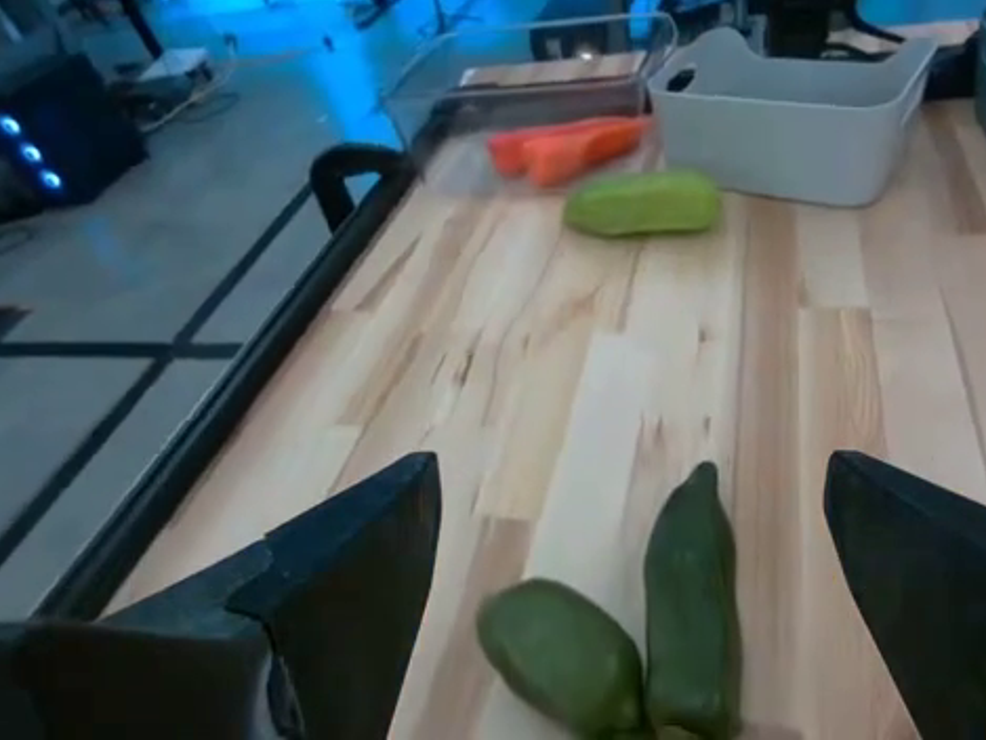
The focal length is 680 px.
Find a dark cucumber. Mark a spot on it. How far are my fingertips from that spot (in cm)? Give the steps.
Where the fingertips would meet: pixel (633, 488), depth: about 11.0 cm
Dark cucumber: pixel (688, 593), depth: about 28.4 cm
Forward = object depth - fingertip depth = 28.4 - 11.0 = 17.4 cm
Right of the fingertips: about 3.9 cm
Down from the fingertips: about 7.5 cm
Total distance = sqrt(forward^2 + right^2 + down^2) = sqrt(17.4^2 + 3.9^2 + 7.5^2) = 19.3 cm
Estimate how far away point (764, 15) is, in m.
0.61
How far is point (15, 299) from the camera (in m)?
2.46
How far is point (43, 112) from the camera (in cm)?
280.6
